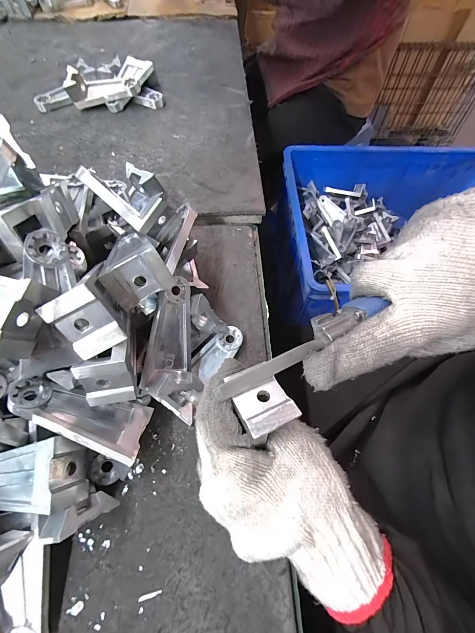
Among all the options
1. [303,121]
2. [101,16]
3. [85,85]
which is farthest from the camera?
[303,121]

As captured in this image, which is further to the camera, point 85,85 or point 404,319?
point 85,85

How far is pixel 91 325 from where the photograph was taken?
183mm

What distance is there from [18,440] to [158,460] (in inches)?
3.95

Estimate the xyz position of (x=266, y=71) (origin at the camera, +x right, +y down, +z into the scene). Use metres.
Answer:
(0.074, -0.624, 0.730)

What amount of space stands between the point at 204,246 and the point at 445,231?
228mm

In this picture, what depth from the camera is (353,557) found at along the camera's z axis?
15.5 centimetres

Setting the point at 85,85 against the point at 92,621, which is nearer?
the point at 92,621

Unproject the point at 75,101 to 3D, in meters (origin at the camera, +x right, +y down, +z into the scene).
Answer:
(-0.231, -0.307, 0.409)

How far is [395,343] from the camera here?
172 mm

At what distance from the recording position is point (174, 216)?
255 millimetres

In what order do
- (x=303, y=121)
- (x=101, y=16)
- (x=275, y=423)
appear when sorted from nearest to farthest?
(x=275, y=423), (x=101, y=16), (x=303, y=121)

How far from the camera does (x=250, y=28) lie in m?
1.019

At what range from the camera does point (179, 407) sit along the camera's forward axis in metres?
0.228

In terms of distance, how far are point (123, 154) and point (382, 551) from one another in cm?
47.7

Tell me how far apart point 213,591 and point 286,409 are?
15.3cm

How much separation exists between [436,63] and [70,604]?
189.6 cm

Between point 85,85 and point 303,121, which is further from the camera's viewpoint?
point 303,121

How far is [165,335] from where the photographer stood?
0.242 metres

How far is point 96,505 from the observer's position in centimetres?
19.8

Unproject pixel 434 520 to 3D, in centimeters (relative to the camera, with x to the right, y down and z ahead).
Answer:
(16.6, 17.1, 24.1)

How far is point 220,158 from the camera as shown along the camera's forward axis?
384 millimetres

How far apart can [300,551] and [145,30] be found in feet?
2.621
